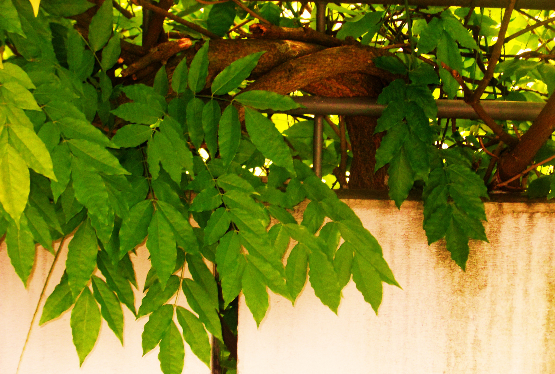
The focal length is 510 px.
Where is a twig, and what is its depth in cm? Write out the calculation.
Pixel: (40, 301)
Edges: (15, 373), (64, 236)
Size in the image = √((64 − 15)² + (373 − 236)²) = 145 px
Actual size ≈ 14.0 cm
Distance = focal length × actual size ÷ size in the image = 510 × 14.0 ÷ 145 = 49.2 cm
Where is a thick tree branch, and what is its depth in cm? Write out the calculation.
Pixel: (296, 35)
Edges: (248, 27), (359, 43)
Size in the image = √((359 − 248)² + (43 − 27)²) = 112 px
Actual size ≈ 12.6 cm
Distance = focal length × actual size ÷ size in the image = 510 × 12.6 ÷ 112 = 57.4 cm
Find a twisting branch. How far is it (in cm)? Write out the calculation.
Pixel: (481, 110)
Edges: (442, 62), (511, 145)
Size in the image = √((511 − 442)² + (145 − 62)²) = 108 px
Actual size ≈ 12.1 cm
Distance = focal length × actual size ÷ size in the image = 510 × 12.1 ÷ 108 = 57.1 cm
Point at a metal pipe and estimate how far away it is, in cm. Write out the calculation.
Pixel: (442, 107)
Edges: (287, 111), (540, 109)
Size in the image = √((540 − 287)² + (111 − 109)²) = 253 px
Actual size ≈ 29.2 cm
Distance = focal length × actual size ÷ size in the image = 510 × 29.2 ÷ 253 = 58.9 cm
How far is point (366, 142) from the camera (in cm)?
65.1
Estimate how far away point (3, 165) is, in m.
0.355
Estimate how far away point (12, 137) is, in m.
0.361
